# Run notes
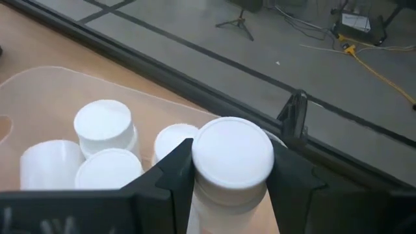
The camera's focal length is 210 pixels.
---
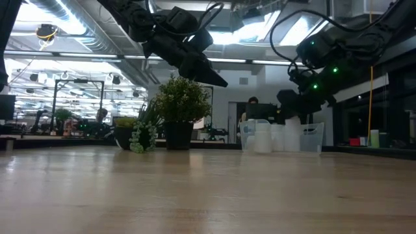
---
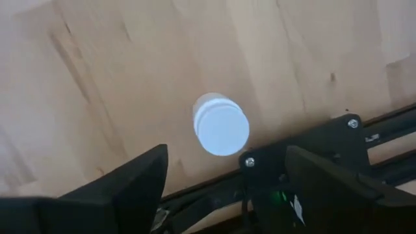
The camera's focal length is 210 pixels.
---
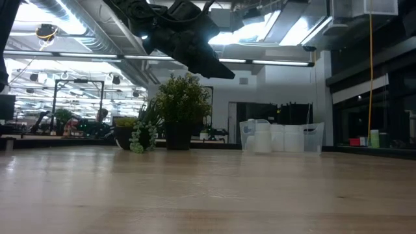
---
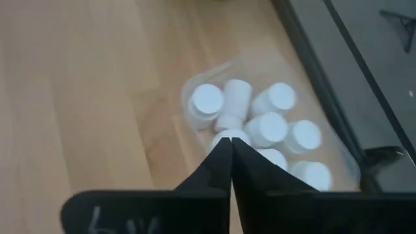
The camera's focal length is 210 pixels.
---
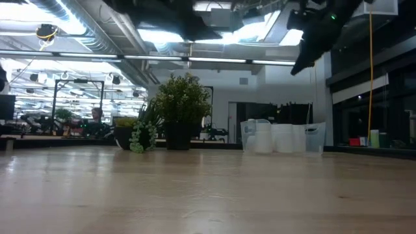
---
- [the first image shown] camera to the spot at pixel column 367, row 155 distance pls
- 138 cm
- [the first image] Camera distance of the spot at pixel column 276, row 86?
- 168 cm
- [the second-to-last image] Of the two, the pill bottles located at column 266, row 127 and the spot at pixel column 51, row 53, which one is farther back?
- the spot at pixel column 51, row 53
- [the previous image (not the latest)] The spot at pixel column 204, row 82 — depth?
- 32 cm
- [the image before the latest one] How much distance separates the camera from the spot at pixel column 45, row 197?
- 25 cm
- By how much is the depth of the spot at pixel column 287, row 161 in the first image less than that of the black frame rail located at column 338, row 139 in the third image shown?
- 12 cm
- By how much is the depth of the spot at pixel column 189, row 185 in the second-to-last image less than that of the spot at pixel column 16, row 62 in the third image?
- 13 cm
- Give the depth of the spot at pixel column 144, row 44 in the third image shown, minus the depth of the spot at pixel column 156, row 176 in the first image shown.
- 13 cm
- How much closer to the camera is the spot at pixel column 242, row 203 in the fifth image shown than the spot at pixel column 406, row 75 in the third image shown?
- 14 cm
